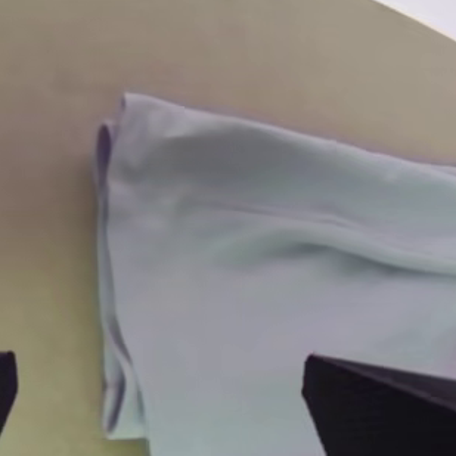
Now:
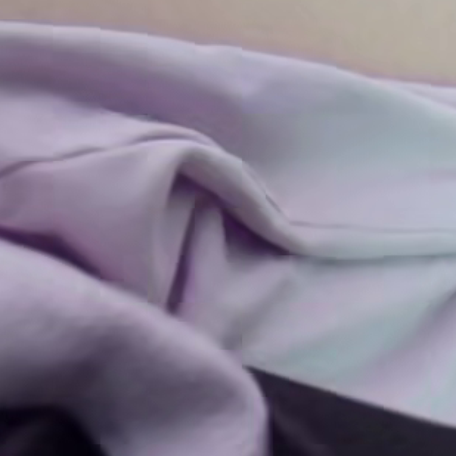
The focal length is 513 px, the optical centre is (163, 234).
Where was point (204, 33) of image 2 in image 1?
[346, 134]
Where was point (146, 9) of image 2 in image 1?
[318, 118]
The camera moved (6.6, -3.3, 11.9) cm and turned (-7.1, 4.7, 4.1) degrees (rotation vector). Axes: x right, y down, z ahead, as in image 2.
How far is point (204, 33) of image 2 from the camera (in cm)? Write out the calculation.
In image 1: (346, 134)
Lens distortion: too large to triangulate
Depth by eye ≈ 16.9 cm
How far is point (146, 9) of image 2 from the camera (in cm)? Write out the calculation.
In image 1: (318, 118)
Lens distortion: too large to triangulate
Depth by eye ≈ 15.8 cm
